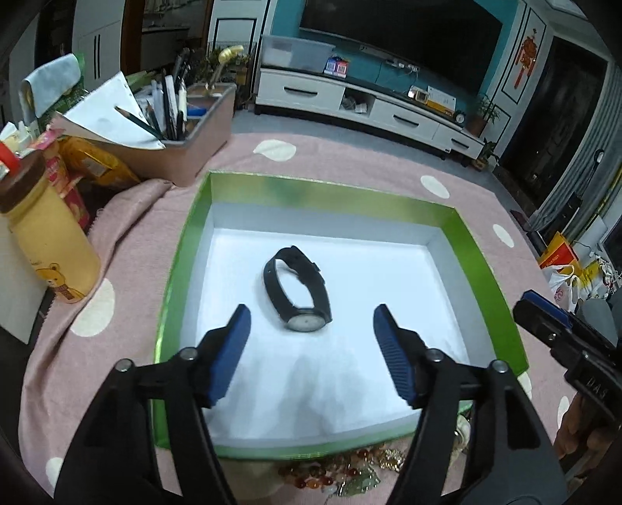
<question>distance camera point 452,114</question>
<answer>1678 millimetres</answer>
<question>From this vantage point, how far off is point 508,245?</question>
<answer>379 millimetres</answer>
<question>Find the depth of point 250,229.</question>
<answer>247 millimetres</answer>
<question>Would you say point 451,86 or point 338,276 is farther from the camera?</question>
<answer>point 451,86</answer>
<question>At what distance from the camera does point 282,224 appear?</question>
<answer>245 millimetres</answer>
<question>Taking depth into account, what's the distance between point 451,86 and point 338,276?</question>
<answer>2319 millimetres</answer>
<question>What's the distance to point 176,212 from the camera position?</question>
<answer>247 millimetres</answer>
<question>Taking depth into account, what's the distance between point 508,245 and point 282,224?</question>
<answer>470 millimetres</answer>
